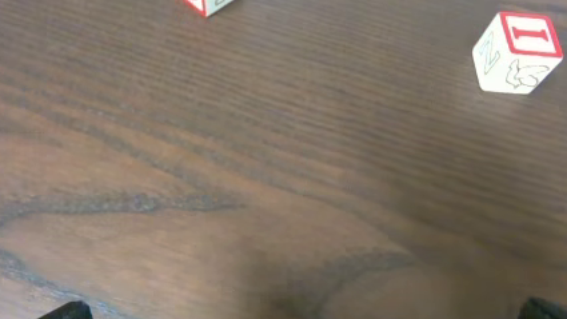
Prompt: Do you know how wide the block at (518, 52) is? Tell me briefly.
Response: I'd estimate 4.5 centimetres.

